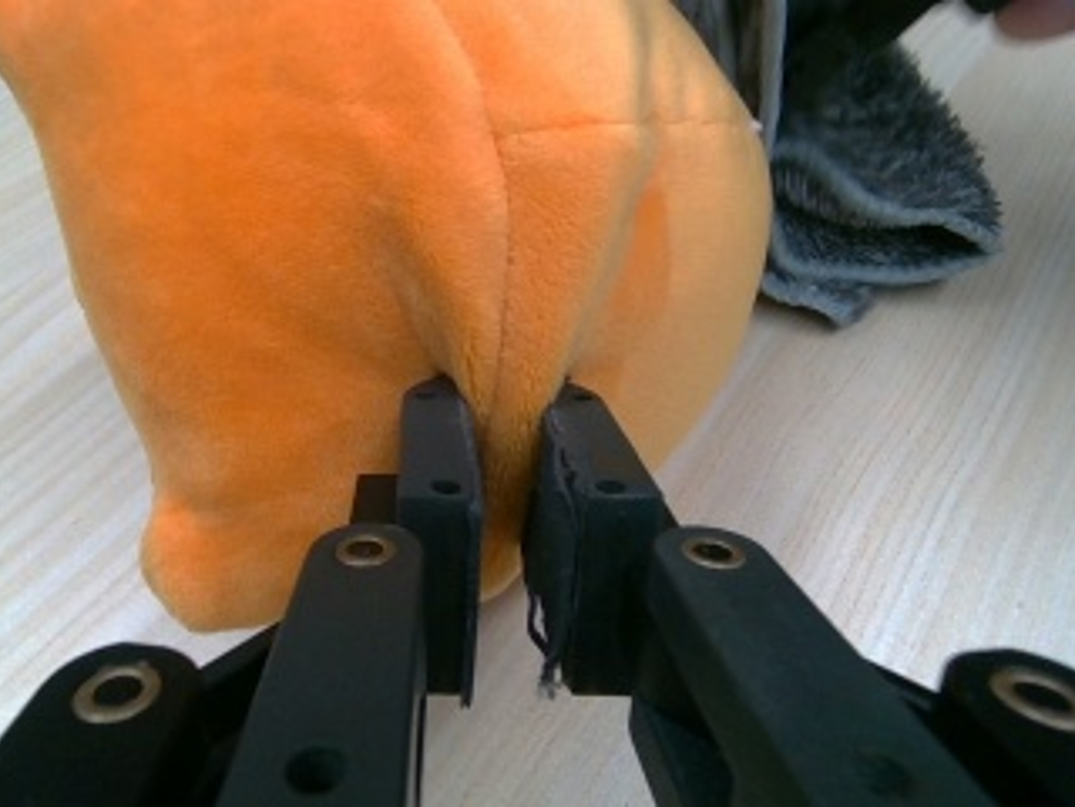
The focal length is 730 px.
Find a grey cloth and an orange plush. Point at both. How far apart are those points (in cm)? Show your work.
Grey cloth: pixel (875, 186), depth ≈ 19.4 cm
Orange plush: pixel (394, 216), depth ≈ 10.3 cm
Gap across the image ≈ 12.8 cm
Depth gap = 19.4 - 10.3 = 9.1 cm
Total distance = √(gap across the image² + depth gap²) = √(12.8² + 9.1²) = 15.7 cm
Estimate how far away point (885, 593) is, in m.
0.15
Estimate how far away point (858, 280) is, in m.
0.20
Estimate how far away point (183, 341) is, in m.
0.10
